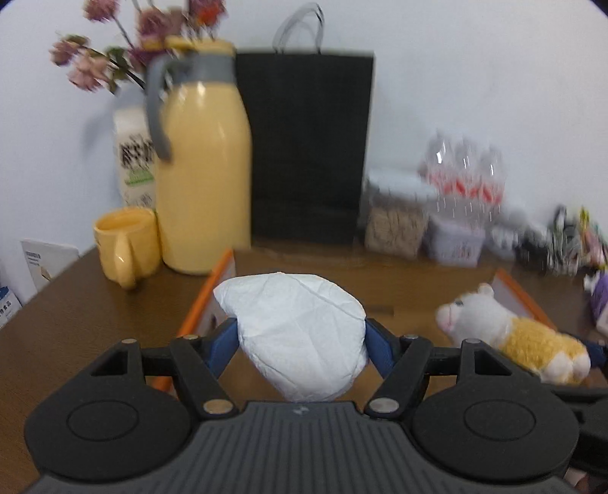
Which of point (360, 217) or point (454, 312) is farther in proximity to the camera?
point (360, 217)

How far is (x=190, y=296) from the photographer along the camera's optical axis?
325 millimetres

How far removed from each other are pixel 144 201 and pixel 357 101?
384 mm

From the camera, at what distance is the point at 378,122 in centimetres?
49.2

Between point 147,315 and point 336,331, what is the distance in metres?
0.248

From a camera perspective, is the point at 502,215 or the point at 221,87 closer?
the point at 221,87

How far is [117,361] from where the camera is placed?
79 mm

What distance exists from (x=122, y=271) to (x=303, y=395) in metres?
0.269

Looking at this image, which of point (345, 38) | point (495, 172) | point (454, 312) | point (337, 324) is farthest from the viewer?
point (495, 172)

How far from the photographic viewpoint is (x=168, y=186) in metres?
0.321

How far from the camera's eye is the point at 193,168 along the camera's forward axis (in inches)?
12.30

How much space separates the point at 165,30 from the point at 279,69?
0.192 meters

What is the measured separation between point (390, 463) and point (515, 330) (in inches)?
5.79

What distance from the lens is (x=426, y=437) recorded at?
0.046m

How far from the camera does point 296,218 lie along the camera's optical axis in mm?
477

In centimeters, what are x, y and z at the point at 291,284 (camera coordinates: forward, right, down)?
(15.8, -0.6, 1.6)

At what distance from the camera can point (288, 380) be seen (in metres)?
0.121

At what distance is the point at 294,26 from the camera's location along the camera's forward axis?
1.358ft

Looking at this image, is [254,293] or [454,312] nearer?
[254,293]

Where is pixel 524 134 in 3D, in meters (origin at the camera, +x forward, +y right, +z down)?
(0.448, 0.500, -0.270)

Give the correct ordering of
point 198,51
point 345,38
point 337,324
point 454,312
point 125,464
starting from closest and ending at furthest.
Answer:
point 125,464 < point 337,324 < point 454,312 < point 198,51 < point 345,38

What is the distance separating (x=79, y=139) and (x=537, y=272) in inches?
45.83

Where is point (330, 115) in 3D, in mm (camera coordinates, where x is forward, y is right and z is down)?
(398, 43, -213)
